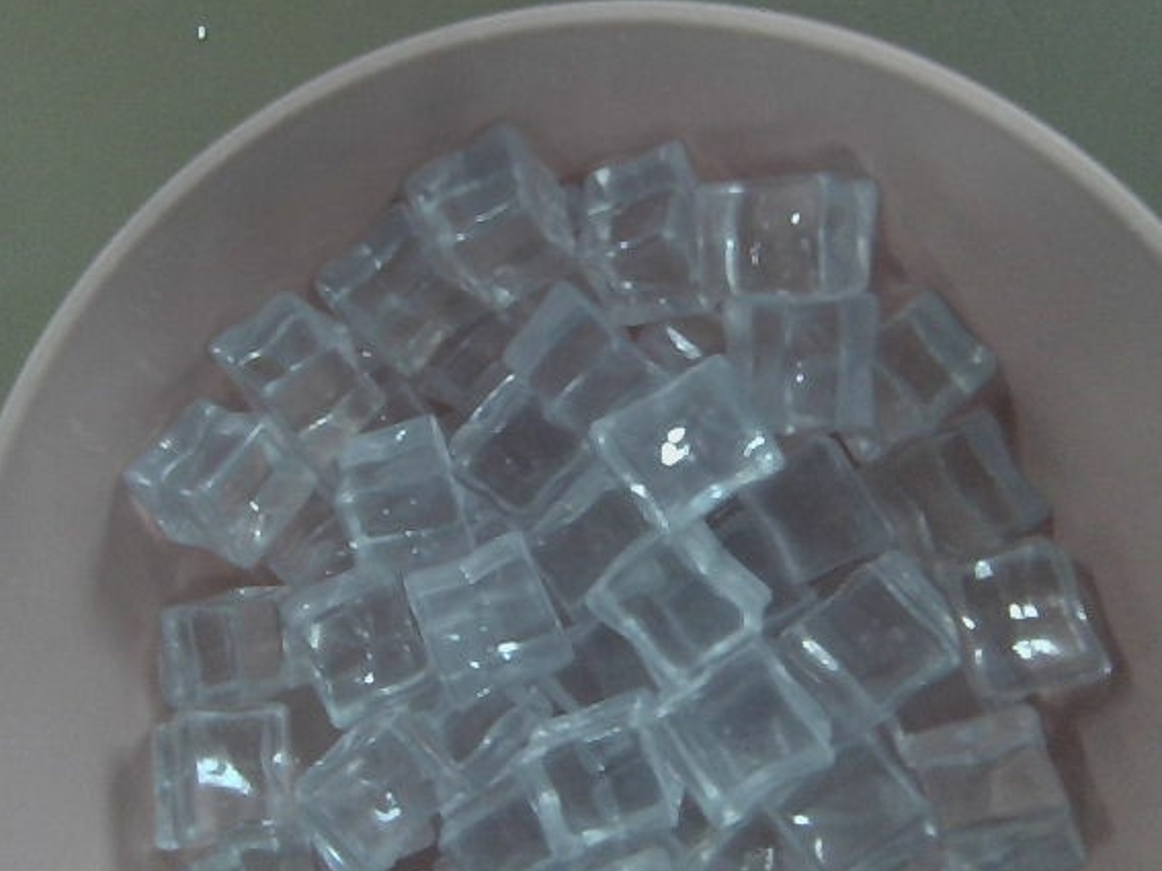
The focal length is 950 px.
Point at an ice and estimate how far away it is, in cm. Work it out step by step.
Position in the image: (222, 765)
Edges: (155, 781), (290, 773)
Apparent span = √((290 − 155)² + (781 − 773)²) = 135 px
True span ≈ 2.4 cm
Depth = focal length × true span ÷ apparent span = 950 × 2.4 ÷ 135 = 16.9 cm
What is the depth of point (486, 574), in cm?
17.5
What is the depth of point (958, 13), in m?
0.23
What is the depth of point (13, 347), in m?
0.24
